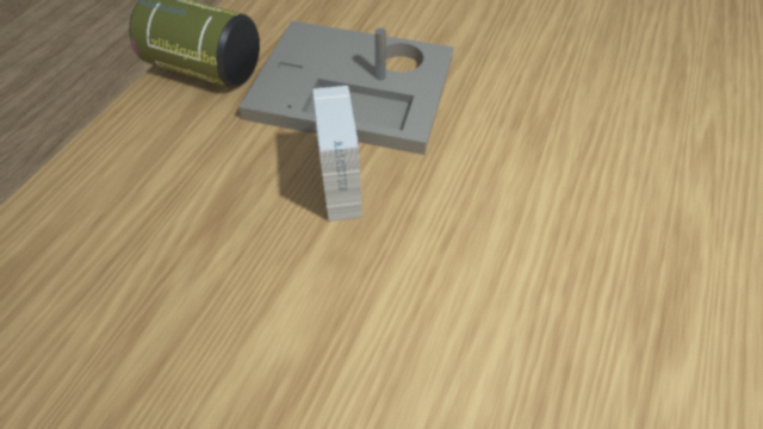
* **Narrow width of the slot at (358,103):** 5.0 cm
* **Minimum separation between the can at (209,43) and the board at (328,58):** 1.2 cm
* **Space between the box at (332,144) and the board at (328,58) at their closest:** 2.3 cm
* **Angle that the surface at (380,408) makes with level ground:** 0 degrees
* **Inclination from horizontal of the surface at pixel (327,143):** 2 degrees
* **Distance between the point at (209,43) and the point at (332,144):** 20.4 cm
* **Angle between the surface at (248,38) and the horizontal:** 90 degrees
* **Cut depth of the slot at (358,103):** 1.0 cm
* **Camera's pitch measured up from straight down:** 36 degrees
